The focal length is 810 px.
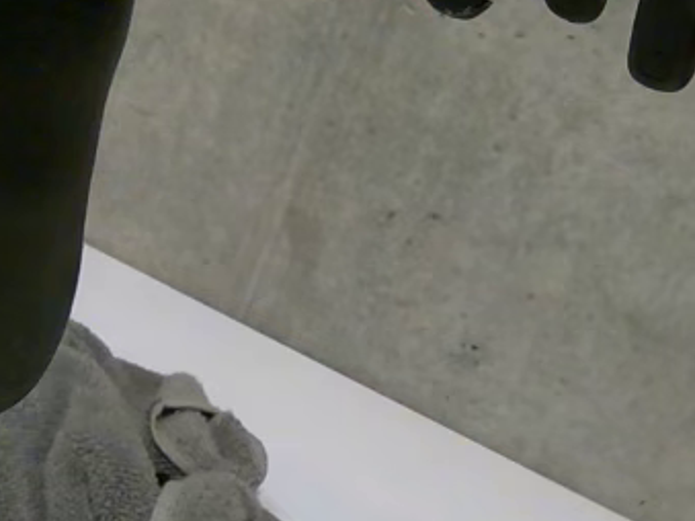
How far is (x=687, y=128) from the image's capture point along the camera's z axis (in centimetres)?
60.6

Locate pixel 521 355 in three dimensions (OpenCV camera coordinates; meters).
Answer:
(0.150, 0.082, 0.682)

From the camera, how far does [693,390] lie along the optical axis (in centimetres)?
63.5

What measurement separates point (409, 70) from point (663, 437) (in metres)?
0.37

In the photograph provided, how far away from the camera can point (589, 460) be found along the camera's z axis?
0.68 metres

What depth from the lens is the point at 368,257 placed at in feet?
2.35

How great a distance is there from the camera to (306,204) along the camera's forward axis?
72.9 centimetres

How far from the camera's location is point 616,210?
2.083 feet

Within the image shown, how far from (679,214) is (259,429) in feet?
1.21

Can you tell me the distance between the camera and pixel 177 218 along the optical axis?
0.78 meters

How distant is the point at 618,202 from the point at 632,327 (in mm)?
104

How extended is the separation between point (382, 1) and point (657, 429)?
42.4 centimetres

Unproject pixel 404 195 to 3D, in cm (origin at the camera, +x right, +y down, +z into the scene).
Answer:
(5.0, -5.5, 69.5)

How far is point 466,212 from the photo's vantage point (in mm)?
679

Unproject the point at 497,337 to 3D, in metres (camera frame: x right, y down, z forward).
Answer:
(0.129, 0.066, 0.687)

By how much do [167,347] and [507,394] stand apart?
29.1 centimetres

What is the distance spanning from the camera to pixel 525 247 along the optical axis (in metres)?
0.67

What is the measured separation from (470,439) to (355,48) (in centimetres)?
35.3
